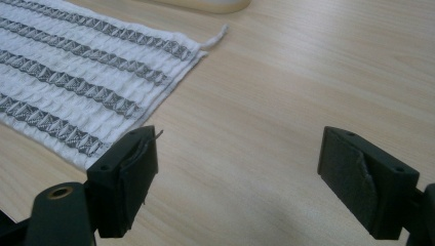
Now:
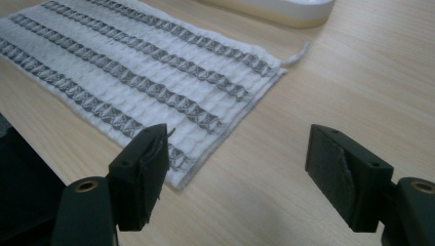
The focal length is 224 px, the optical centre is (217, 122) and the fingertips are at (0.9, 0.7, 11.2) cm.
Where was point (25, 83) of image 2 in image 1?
out of view
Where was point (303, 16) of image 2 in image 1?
[224, 2]
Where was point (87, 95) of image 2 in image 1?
[1, 96]
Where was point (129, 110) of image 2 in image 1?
[46, 106]
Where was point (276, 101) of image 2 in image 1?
[198, 83]
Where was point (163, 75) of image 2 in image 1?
[83, 69]
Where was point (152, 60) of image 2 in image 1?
[73, 56]
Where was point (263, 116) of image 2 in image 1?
[184, 98]
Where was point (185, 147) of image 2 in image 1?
[101, 133]
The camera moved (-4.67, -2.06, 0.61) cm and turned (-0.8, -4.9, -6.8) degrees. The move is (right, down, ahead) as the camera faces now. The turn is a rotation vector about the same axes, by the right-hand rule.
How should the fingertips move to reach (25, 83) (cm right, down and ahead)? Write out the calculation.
Match in image 1: out of view, so can't triangulate
Depth by eye ≈ 20.0 cm
Right of the camera ≈ -17.3 cm
Down from the camera ≈ -3.6 cm
Offset = (right, down, depth) − fingertips = (-17.3, -3.6, 20.0) − (0.9, 0.7, 11.2) = (-18.2, -4.3, 8.8) cm
Between the fingers? no
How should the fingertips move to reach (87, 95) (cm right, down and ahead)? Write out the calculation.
Match in image 1: (1, 96)
Lens distortion: small
Without the rotation = (1, 96) rotated by (0.8, 4.9, 6.8) degrees = (39, 72)
Shift in x = 39 − 87 = -48 px
Pixels from centre = 39 − 217 = -178 px
Depth = (focal length × move right − pixels from centre × move ahead) / shift = (224 × (-4.67) − (-178) × 0.61) / (-48) = (-1046.08 − (-108.58)) / (-48) = -937.5 / (-48) = 19.5 cm
Right of the camera = (x − centre x) × depth / focal length = (87 − 217) × 19.5 / 224 = -11.3 cm
Down from the camera = (y − centre y) × depth / focal length = (95 − 122) × 19.5 / 224 = -2.4 cm
Offset = (right, down, depth) − fingertips = (-11.3, -2.4, 19.5) − (0.9, 0.7, 11.2) = (-12.2, -3.1, 8.3) cm
Between the fingers? no
